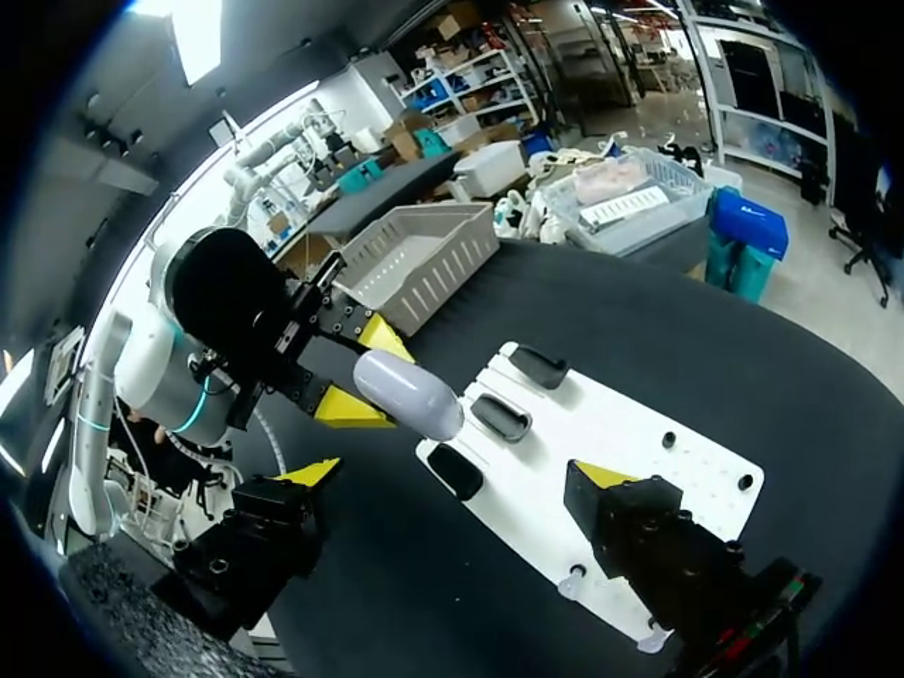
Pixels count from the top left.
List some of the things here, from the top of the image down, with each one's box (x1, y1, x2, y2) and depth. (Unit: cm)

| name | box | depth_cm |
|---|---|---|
| cardboard box | [384, 109, 434, 161] | 271.3 |
| white plastic box | [436, 114, 480, 147] | 223.6 |
| cardboard box | [453, 123, 520, 155] | 222.6 |
| white plastic box | [455, 140, 525, 198] | 142.8 |
| clear plastic bin | [541, 148, 712, 256] | 45.2 |
| gray plastic basket | [335, 203, 499, 336] | 59.1 |
| cardboard box | [268, 212, 290, 236] | 266.7 |
| white perforated board | [448, 343, 764, 641] | 22.2 |

